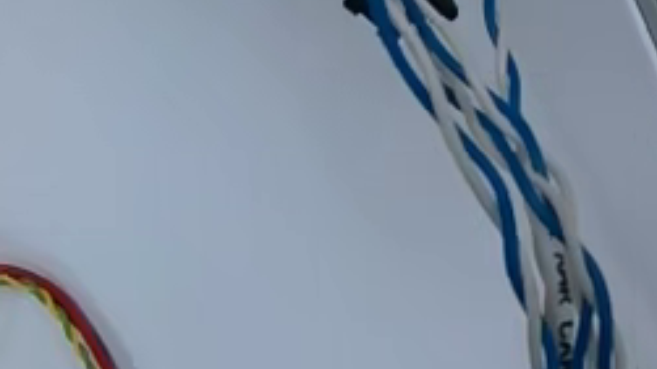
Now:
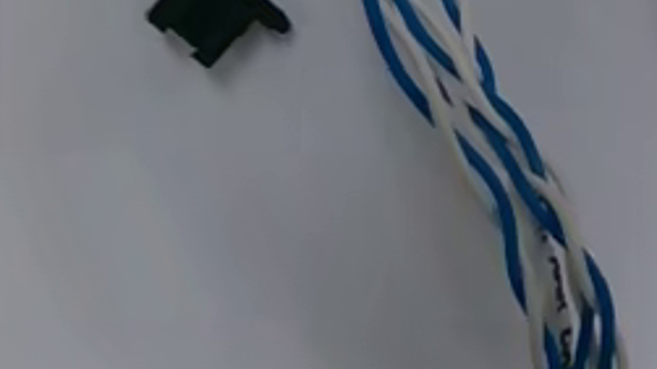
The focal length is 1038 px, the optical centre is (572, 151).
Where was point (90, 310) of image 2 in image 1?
[202, 208]
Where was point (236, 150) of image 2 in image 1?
[268, 104]
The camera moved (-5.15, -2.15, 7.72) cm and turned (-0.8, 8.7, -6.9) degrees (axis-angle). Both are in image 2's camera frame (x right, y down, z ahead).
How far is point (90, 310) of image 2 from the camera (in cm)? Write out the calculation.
Same point in image 1: (202, 208)
Lens distortion: small
Without the rotation = (202, 208) rotated by (0.8, -8.7, 6.9) degrees = (9, 139)
Disparity in y = 139 − 310 = -171 px
Pixels from centre = 139 − 151 = -12 px
Depth = (focal length × move down − pixels from centre × move ahead) / disparity = (1038 × (-2.15) − (-12) × 7.72) / (-171) = (-2231.7 − (-92.64)) / (-171) = -2139.06 / (-171) = 12.5 cm
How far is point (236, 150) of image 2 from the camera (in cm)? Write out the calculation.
Same point in image 1: (268, 104)
Lens distortion: small
Without the rotation = (268, 104) rotated by (0.8, -8.7, 6.9) degrees = (97, 38)
Disparity in x = 97 − 236 = -139 px
Pixels from centre = 97 − 572 = -475 px
Depth = (focal length × move right − pixels from centre × move ahead) / disparity = (1038 × (-5.15) − (-475) × 7.72) / (-139) = (-5345.7 − (-3667)) / (-139) = -1678.7 / (-139) = 12.1 cm
